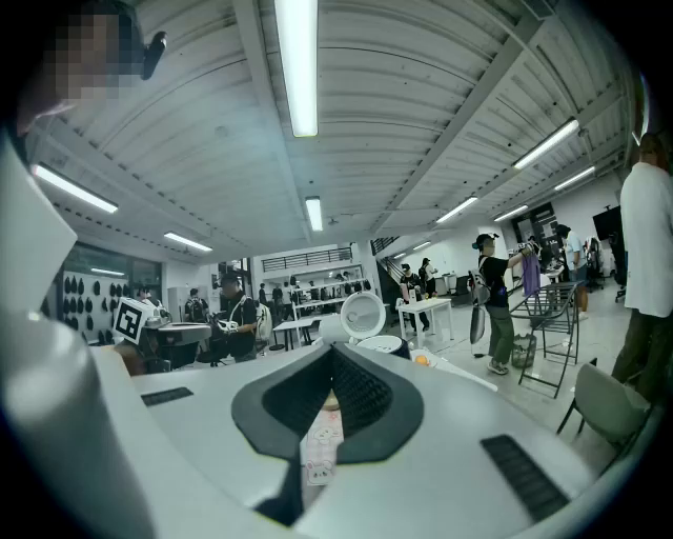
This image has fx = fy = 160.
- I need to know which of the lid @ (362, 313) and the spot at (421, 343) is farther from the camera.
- the spot at (421, 343)
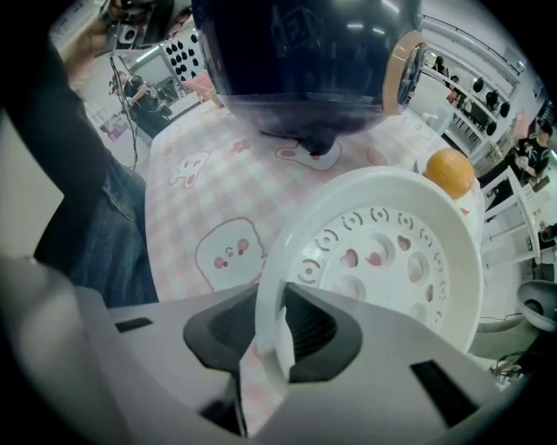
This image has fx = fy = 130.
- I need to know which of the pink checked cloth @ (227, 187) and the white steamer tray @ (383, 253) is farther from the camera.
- the pink checked cloth
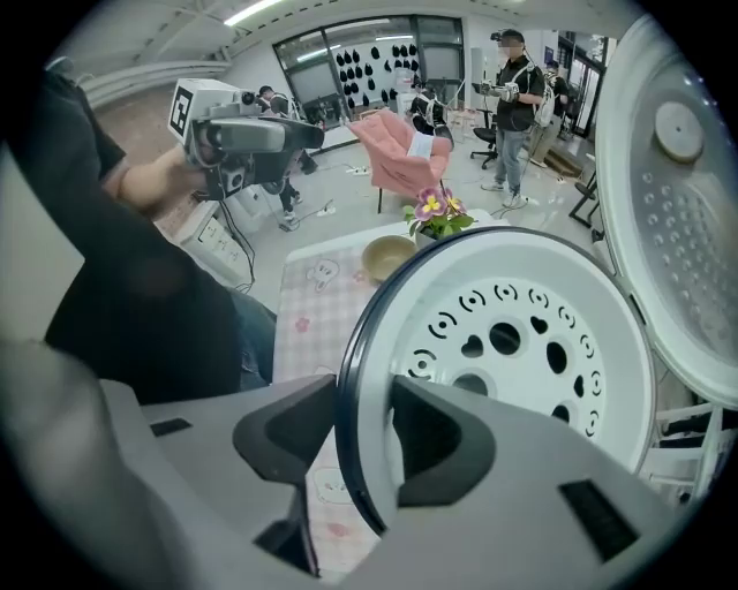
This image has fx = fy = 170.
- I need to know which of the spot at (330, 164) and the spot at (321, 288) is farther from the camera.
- the spot at (330, 164)
